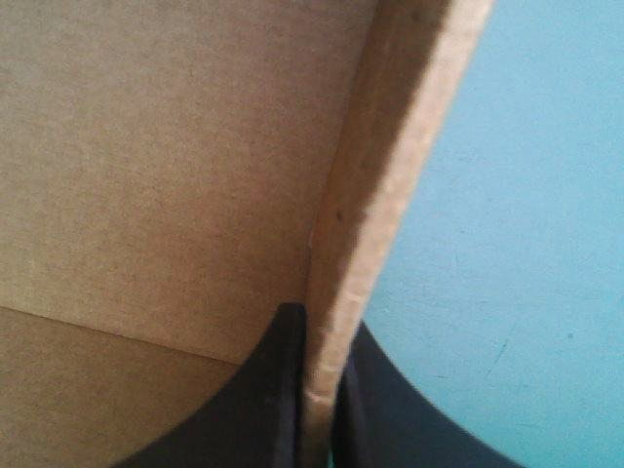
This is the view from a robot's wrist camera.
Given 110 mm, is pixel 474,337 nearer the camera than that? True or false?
false

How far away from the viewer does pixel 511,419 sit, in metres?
~0.27 m

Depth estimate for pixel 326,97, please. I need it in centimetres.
~17 cm

